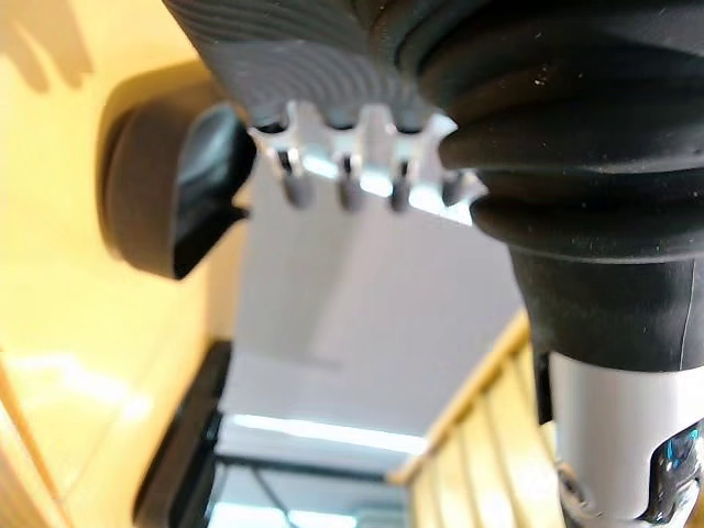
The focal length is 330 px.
The estimated depth of the spot at (x=538, y=243) from the camera is 62 mm.
From where the picture was taken, the spot at (x=51, y=410) is about 205 mm away.
The estimated depth of the spot at (x=623, y=400) from the camera is 64 mm.
The range from the camera to the spot at (x=167, y=252) is 236 mm.
Between the spot at (x=338, y=87) and the spot at (x=152, y=196), the one more in the foreground is the spot at (x=338, y=87).
In this image, the depth of the spot at (x=586, y=419) is roughly 69 mm.
